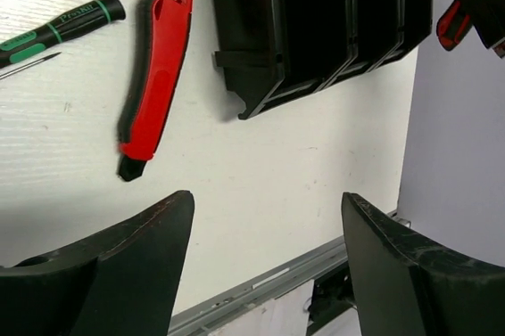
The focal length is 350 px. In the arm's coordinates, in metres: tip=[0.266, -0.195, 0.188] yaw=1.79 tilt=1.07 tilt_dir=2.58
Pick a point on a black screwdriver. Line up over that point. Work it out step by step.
Black screwdriver: pixel (95, 14)
Spot straight below the gripper: (86, 153)
Gap right in the picture ≈ 0.009 m
Gap up in the picture ≈ 0.094 m
Picture right, in the arm's axes = (cos(yaw), sin(yaw)) = (cos(1.79), sin(1.79)) = (-0.217, 0.976)
Picture up, in the arm's axes = (-sin(yaw), cos(yaw)) = (-0.976, -0.217)
Move = gap right × picture right + gap up × picture up = 0.009 × (-0.217, 0.976) + 0.094 × (-0.976, -0.217) = (-0.094, -0.012) m
Target = tip + move = (0.266, -0.195) + (-0.094, -0.012) = (0.172, -0.207) m
Length of the move = √((-0.094)² + (-0.012)²) = 0.095 m
Lined up to begin with (within 0.02 m)? 0.095 ≥ 0.02, so no
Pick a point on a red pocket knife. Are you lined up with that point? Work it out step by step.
Red pocket knife: pixel (165, 6)
Spot straight below the gripper: (86, 153)
Gap right in the picture ≈ 0.056 m
Gap up in the picture ≈ 0.105 m
Picture right, in the arm's axes = (cos(yaw), sin(yaw)) = (cos(1.79), sin(1.79)) = (-0.217, 0.976)
Picture up, in the arm's axes = (-sin(yaw), cos(yaw)) = (-0.976, -0.217)
Move = gap right × picture right + gap up × picture up = 0.056 × (-0.217, 0.976) + 0.105 × (-0.976, -0.217) = (-0.115, 0.032) m
Target = tip + move = (0.266, -0.195) + (-0.115, 0.032) = (0.151, -0.163) m
Length of the move = √((-0.115)² + 0.032²) = 0.119 m
Lined up (within 0.02 m)? 0.119 ≥ 0.02, so no
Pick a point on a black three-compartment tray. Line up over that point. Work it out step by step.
Black three-compartment tray: pixel (312, 17)
Spot straight below the gripper: (86, 153)
Gap right in the picture ≈ 0.222 m
Gap up in the picture ≈ 0.118 m
Picture right, in the arm's axes = (cos(yaw), sin(yaw)) = (cos(1.79), sin(1.79)) = (-0.217, 0.976)
Picture up, in the arm's axes = (-sin(yaw), cos(yaw)) = (-0.976, -0.217)
Move = gap right × picture right + gap up × picture up = 0.222 × (-0.217, 0.976) + 0.118 × (-0.976, -0.217) = (-0.163, 0.191) m
Target = tip + move = (0.266, -0.195) + (-0.163, 0.191) = (0.103, -0.004) m
Length of the move = √((-0.163)² + 0.191²) = 0.251 m
Lined up to begin with (within 0.02 m)? 0.251 ≥ 0.02, so no
